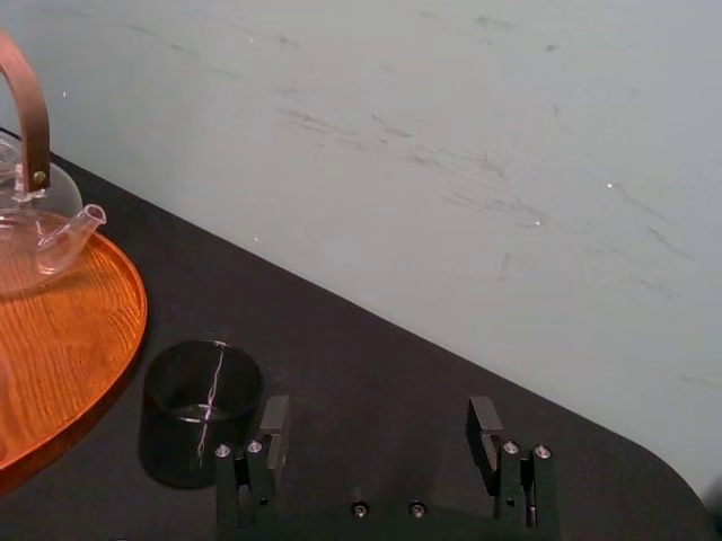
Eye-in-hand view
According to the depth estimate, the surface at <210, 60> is 44 cm from the camera.
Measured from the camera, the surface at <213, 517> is 24 cm away.
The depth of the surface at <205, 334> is 37 cm.
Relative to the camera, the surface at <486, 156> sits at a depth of 38 cm.
